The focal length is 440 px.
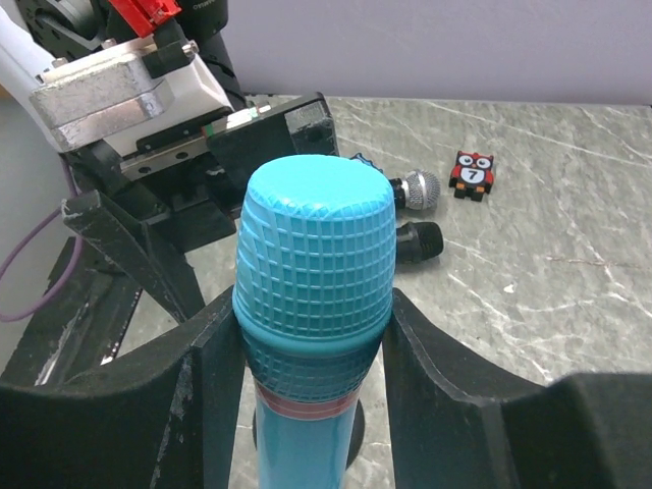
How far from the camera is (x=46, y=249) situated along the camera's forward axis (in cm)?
58.1

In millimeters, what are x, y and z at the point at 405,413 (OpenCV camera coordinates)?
(18, 39, 101)

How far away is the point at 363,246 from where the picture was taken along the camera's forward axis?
9.9 centimetres

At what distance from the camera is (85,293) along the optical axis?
54.1 cm

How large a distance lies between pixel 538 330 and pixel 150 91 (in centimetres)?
45.2

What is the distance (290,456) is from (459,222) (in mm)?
464

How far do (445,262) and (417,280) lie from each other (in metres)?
0.043

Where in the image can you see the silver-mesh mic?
(417, 187)

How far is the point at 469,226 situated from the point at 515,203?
0.074m

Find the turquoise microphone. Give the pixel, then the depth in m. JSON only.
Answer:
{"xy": [318, 256], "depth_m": 0.097}

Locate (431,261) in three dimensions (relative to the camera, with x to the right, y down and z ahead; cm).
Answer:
(12.7, 2.0, 53.0)

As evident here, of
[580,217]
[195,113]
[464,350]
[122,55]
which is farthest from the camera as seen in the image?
[580,217]

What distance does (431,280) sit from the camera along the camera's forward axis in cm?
51.6

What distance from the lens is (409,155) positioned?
0.627 m

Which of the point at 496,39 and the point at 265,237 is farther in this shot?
the point at 496,39

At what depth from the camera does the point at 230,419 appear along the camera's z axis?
0.391 ft

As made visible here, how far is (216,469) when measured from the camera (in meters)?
0.105

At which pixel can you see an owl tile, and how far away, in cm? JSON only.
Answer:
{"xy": [473, 173], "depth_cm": 57.5}

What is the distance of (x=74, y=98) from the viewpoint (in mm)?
157

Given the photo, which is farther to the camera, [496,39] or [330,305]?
[496,39]
